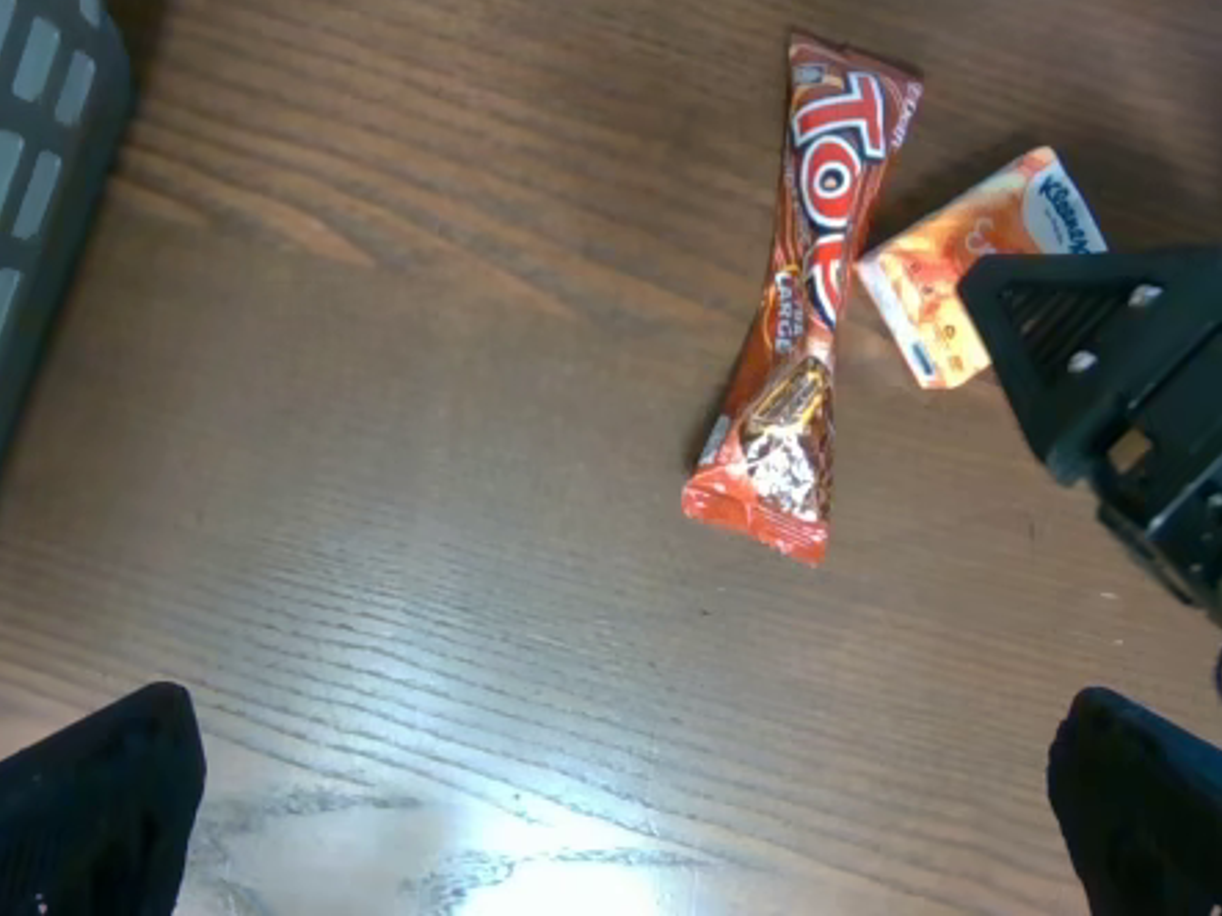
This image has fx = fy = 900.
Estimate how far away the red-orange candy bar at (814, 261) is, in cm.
31.5
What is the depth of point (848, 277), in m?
0.31
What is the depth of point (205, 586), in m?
0.32
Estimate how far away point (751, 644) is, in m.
0.33
